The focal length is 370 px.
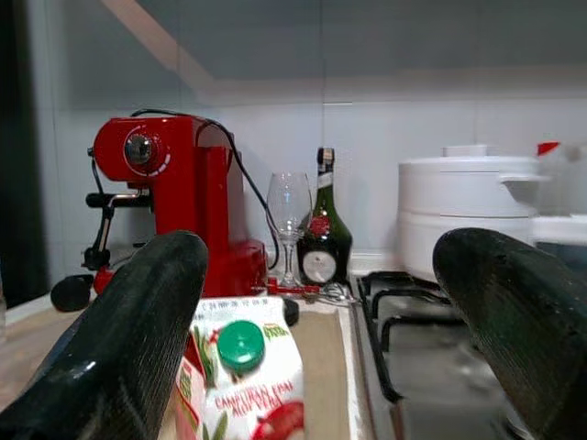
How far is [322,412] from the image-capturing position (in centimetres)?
29.4

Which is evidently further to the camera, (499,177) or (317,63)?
(317,63)

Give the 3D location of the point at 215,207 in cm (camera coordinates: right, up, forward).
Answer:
(-12.0, 1.3, 57.0)

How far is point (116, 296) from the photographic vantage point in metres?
0.064

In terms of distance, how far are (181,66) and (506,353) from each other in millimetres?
793

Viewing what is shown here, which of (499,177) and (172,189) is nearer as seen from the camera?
(499,177)

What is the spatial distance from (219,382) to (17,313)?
1.511 feet

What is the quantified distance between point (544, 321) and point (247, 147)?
0.702 m

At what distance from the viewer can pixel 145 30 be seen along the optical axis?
0.747 m

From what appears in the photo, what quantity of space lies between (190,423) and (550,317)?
19.1cm

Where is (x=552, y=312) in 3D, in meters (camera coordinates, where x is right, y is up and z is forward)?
(0.044, -0.016, 0.062)

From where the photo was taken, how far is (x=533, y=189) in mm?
442

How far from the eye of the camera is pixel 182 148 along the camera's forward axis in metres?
0.535

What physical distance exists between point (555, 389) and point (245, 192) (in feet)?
2.218

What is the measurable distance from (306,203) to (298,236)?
0.185ft

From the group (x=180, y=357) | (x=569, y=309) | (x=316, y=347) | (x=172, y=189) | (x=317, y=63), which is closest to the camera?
(x=569, y=309)

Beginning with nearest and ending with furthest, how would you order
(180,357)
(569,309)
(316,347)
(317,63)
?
(569,309) < (180,357) < (316,347) < (317,63)

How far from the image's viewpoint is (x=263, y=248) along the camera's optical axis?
26.00 inches

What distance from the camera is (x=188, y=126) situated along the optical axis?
530 millimetres

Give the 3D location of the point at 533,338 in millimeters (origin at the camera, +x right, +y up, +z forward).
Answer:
(43, -22, 67)

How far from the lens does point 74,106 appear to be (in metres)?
0.783

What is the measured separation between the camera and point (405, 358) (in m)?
0.362

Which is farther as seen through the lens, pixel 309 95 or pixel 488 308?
pixel 309 95
